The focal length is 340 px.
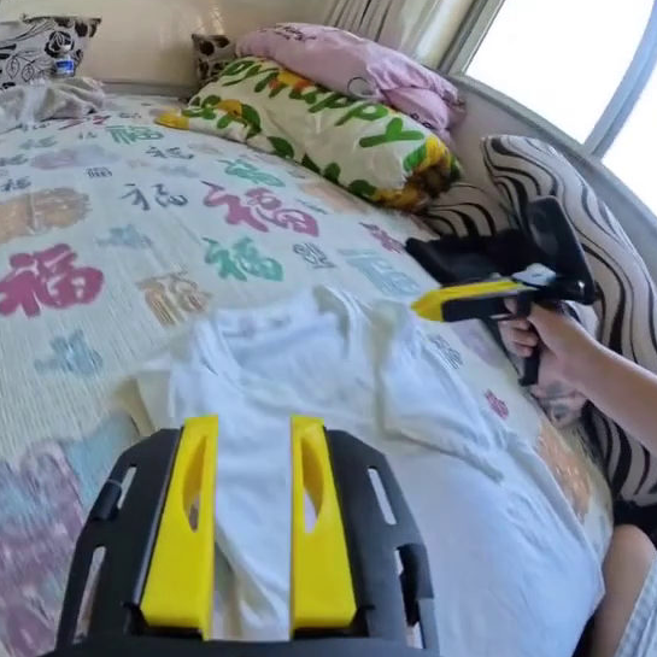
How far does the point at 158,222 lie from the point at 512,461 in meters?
0.610

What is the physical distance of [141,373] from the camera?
0.264 meters

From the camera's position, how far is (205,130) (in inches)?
36.21

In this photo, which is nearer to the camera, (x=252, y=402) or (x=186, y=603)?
(x=186, y=603)

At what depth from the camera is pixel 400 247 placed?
2.618 ft

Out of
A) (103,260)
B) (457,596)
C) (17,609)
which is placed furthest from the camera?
(103,260)

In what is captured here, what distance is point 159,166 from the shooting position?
24.39 inches

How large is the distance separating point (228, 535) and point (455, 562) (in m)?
0.226

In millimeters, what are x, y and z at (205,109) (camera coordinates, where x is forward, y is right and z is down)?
(982, -357, -755)

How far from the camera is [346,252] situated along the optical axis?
2.018 feet

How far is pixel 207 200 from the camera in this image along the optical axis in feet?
1.837

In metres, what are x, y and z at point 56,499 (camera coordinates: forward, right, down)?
(0.157, -0.183, 0.109)

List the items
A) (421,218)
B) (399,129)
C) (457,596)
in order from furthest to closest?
(421,218) > (399,129) > (457,596)

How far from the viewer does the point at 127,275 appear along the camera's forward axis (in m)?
0.347

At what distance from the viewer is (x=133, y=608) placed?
0.140 ft

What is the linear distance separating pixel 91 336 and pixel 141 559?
285 millimetres

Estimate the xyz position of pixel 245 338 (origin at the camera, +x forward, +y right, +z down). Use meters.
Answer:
(0.346, -0.086, 0.009)

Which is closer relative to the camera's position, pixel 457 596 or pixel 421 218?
pixel 457 596

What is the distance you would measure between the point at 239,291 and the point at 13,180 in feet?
1.691

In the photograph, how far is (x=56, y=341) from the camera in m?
0.246

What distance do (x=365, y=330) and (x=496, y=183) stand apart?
33.87 inches

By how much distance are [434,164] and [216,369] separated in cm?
102.2

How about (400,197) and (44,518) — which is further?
(400,197)
